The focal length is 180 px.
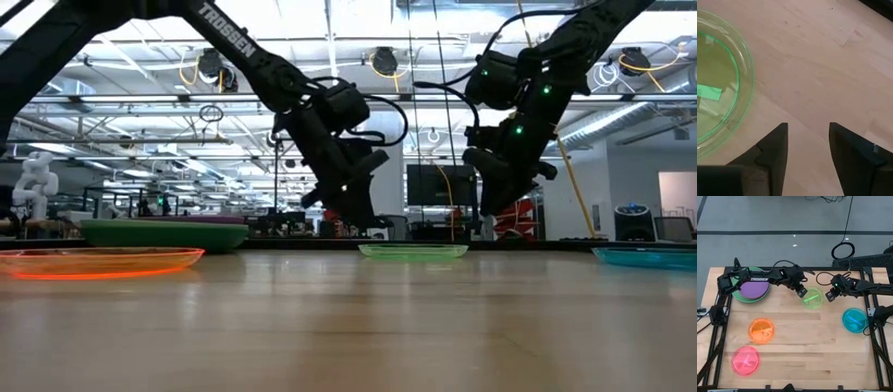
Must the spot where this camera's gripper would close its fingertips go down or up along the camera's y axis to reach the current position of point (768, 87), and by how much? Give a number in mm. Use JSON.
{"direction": "up", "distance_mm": 30}

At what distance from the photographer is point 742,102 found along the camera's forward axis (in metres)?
0.17

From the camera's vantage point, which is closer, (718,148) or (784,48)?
(718,148)

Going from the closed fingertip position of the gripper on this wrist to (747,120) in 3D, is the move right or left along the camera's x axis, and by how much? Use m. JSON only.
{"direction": "left", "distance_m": 0.054}

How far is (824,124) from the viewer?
0.17 m

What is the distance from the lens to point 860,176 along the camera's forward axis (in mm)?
67

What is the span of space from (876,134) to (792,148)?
83 millimetres

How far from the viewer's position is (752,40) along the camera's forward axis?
0.620ft

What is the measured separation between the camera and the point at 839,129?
0.305 ft

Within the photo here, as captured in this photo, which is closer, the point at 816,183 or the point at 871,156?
the point at 871,156

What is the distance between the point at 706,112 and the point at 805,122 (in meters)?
0.10

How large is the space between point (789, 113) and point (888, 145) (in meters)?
0.10

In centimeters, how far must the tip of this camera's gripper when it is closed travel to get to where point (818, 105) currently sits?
6.9

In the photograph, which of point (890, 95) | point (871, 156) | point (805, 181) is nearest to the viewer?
point (871, 156)

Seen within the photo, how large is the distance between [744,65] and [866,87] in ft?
0.42

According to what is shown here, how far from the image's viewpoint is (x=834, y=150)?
0.310ft

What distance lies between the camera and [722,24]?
0.19m

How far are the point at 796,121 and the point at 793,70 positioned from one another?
0.175ft

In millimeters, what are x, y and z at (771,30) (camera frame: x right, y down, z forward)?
(-26, -74, 193)

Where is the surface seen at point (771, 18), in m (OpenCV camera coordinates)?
(-0.026, -0.090, 0.196)

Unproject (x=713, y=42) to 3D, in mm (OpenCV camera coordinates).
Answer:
(-88, -60, 186)

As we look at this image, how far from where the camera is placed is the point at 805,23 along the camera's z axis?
19.7cm

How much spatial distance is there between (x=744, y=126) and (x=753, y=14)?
0.411 feet

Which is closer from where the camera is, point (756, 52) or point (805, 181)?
point (805, 181)

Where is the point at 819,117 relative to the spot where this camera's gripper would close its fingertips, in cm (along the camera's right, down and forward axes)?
(1.6, 0.0, 6.4)

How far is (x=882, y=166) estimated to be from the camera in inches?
2.25

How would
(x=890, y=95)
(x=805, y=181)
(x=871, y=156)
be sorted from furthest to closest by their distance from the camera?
(x=890, y=95), (x=805, y=181), (x=871, y=156)
